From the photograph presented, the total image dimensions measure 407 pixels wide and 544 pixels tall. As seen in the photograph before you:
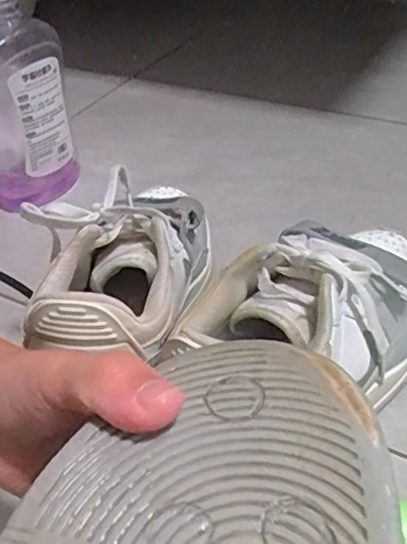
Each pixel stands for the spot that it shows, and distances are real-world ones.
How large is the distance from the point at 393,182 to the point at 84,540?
50.2 centimetres

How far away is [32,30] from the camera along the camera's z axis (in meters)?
0.51

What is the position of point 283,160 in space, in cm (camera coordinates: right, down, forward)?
(7.9, -11.0, 61.3)

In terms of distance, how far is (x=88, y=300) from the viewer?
0.945 feet

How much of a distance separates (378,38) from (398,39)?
0.06 meters

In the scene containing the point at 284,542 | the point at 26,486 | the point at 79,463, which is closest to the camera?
the point at 284,542

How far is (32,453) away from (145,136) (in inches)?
19.46

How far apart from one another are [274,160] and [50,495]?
0.50 meters

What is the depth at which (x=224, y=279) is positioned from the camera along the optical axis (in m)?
0.33

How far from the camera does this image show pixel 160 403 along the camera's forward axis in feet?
0.52

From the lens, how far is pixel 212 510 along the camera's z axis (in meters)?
0.15

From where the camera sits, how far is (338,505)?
14.3 cm

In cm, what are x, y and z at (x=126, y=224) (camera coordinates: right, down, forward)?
(-4.9, -3.0, 38.6)

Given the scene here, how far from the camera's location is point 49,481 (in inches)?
6.17

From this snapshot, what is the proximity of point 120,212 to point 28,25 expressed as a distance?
0.24 meters

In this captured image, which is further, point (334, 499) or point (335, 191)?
point (335, 191)

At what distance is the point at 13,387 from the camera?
0.20 m

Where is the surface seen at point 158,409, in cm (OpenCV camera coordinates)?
(-1.1, 3.5, 15.7)

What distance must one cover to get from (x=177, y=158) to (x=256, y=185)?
0.292 ft

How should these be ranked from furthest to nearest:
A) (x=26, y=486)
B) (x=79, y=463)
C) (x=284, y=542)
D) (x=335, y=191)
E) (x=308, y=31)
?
1. (x=308, y=31)
2. (x=335, y=191)
3. (x=26, y=486)
4. (x=79, y=463)
5. (x=284, y=542)

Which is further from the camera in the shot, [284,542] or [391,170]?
[391,170]

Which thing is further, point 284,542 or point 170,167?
point 170,167

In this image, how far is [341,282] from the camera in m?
0.32
